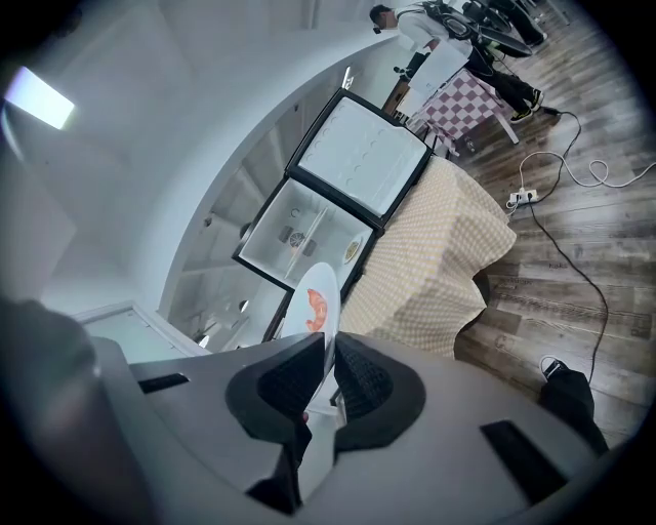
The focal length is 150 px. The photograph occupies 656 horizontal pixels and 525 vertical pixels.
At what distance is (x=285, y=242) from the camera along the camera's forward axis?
0.774 meters

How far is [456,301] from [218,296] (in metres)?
4.880

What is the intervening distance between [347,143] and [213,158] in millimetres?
1558

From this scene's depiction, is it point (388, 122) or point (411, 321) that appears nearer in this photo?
point (411, 321)

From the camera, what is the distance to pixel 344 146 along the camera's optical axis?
0.503 m

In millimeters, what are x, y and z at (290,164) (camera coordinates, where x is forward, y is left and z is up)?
(522, 147, 359)

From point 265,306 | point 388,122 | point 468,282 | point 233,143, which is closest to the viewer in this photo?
point 468,282

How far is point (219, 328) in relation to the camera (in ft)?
11.609

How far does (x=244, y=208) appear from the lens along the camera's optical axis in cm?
386.7

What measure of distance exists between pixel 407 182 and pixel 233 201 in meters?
3.980

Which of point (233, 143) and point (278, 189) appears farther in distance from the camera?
point (233, 143)

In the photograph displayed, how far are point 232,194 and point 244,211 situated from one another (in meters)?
0.868

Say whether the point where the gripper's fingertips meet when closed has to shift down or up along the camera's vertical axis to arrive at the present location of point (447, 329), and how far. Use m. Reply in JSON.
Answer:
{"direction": "down", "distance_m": 0.154}

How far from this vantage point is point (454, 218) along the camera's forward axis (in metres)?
0.302

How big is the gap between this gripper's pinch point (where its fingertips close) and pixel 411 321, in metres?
0.342

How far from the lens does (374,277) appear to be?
0.534 m

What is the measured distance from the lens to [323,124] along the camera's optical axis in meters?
0.476

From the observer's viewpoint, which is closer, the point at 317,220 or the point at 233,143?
the point at 317,220

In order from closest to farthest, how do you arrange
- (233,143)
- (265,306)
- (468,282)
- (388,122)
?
(468,282) < (388,122) < (233,143) < (265,306)

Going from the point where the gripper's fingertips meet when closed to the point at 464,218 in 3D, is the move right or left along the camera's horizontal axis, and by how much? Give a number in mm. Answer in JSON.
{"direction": "right", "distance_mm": 338}

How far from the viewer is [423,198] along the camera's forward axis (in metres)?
0.458

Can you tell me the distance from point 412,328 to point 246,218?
191.46 inches

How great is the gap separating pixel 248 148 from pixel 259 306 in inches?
145.78

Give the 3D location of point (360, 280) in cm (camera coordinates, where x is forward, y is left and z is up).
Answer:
(63.4, -12.9, -8.9)

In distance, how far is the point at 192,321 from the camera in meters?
3.067

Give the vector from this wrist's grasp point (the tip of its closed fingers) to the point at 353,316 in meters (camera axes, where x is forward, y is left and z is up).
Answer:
(0.425, -0.092, -0.152)

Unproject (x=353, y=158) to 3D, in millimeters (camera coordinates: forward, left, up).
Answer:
(519, -89, 381)
